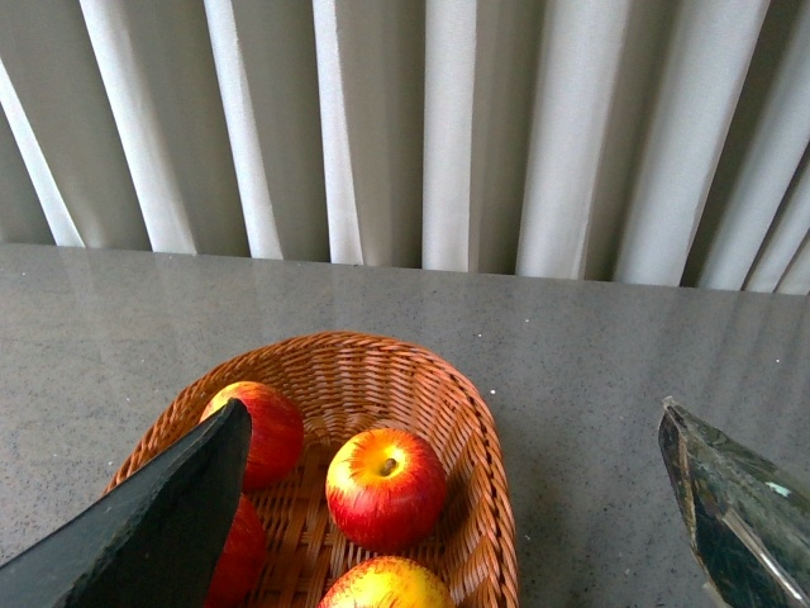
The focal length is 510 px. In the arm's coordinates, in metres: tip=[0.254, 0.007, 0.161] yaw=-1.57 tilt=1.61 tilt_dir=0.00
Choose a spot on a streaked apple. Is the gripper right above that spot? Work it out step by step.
Streaked apple: pixel (386, 582)
Spot straight below the gripper: below the picture
Error right in the picture ~ -0.014 m
Error up in the picture ~ 0.064 m
Picture right, in the arm's axes = (cos(yaw), sin(yaw)) = (cos(-1.57), sin(-1.57)) = (0.001, -1.000)
Picture up, in the arm's axes = (-sin(yaw), cos(yaw)) = (1.000, 0.001)
Move = error right * picture right + error up * picture up = -0.014 * (0.001, -1.000) + 0.064 * (1.000, 0.001) = (0.064, 0.014) m
New position = tip + move = (0.254, 0.007) + (0.064, 0.014) = (0.318, 0.021) m
Distance to move = sqrt(0.064**2 + 0.014**2) = 0.066 m
Lined up (within 0.02 m)? 0.066 >= 0.02, so no
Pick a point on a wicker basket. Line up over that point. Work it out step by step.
Wicker basket: pixel (352, 383)
Spot straight below the gripper: below the picture
Error right in the picture ~ -0.050 m
Error up in the picture ~ 0.276 m
Picture right, in the arm's axes = (cos(yaw), sin(yaw)) = (cos(-1.57), sin(-1.57)) = (0.001, -1.000)
Picture up, in the arm's axes = (-sin(yaw), cos(yaw)) = (1.000, 0.001)
Move = error right * picture right + error up * picture up = -0.050 * (0.001, -1.000) + 0.276 * (1.000, 0.001) = (0.276, 0.050) m
New position = tip + move = (0.254, 0.007) + (0.276, 0.050) = (0.530, 0.057) m
Distance to move = sqrt(0.276**2 + 0.050**2) = 0.280 m
Lined up before the move (within 0.02 m)? 0.280 >= 0.02, so no
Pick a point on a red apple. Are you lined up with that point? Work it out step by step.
Red apple: pixel (386, 484)
Spot straight below the gripper: below the picture
Error right in the picture ~ -0.016 m
Error up in the picture ~ 0.128 m
Picture right, in the arm's axes = (cos(yaw), sin(yaw)) = (cos(-1.57), sin(-1.57)) = (0.001, -1.000)
Picture up, in the arm's axes = (-sin(yaw), cos(yaw)) = (1.000, 0.001)
Move = error right * picture right + error up * picture up = -0.016 * (0.001, -1.000) + 0.128 * (1.000, 0.001) = (0.128, 0.016) m
New position = tip + move = (0.254, 0.007) + (0.128, 0.016) = (0.382, 0.023) m
Distance to move = sqrt(0.128**2 + 0.016**2) = 0.129 m
Lined up (within 0.02 m)? 0.129 >= 0.02, so no
